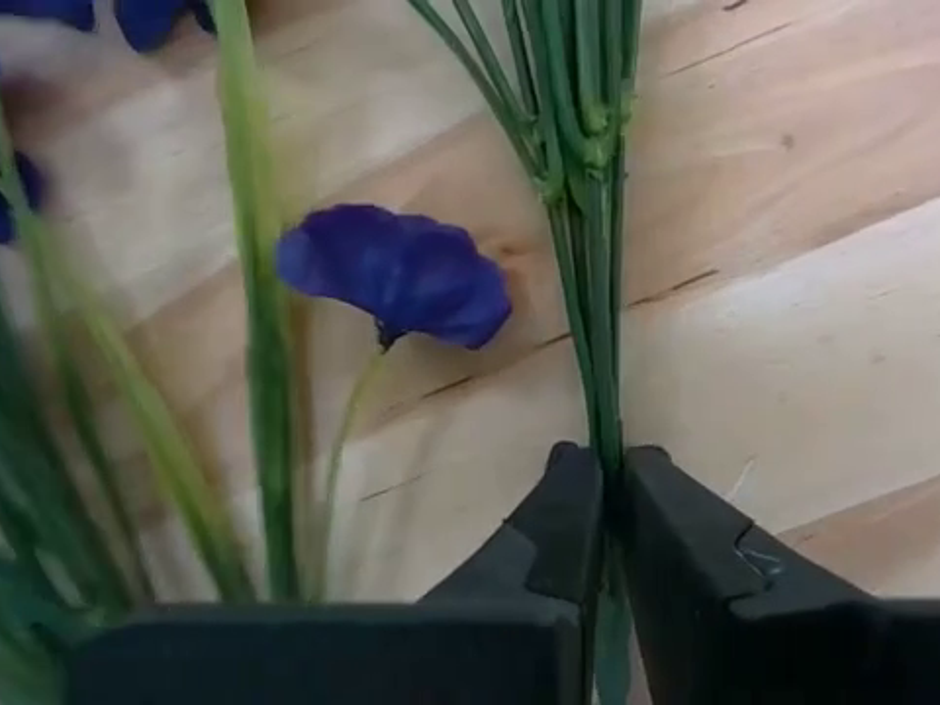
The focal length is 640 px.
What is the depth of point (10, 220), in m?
0.111
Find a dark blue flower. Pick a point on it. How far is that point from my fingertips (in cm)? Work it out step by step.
Where the fingertips would meet: pixel (611, 469), depth ≈ 11.0 cm
Dark blue flower: pixel (400, 265), depth ≈ 10.0 cm
Ahead = object depth - fingertip depth = 10.0 - 11.0 = -1.0 cm
Right of the fingertips ≈ -3.4 cm
Down from the fingertips ≈ -3.4 cm
Total distance = √(ahead² + right² + down²) = √((-1.0)² + (-3.4)² + (-3.4)²) = 4.9 cm
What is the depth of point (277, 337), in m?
0.110
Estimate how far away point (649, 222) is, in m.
0.103
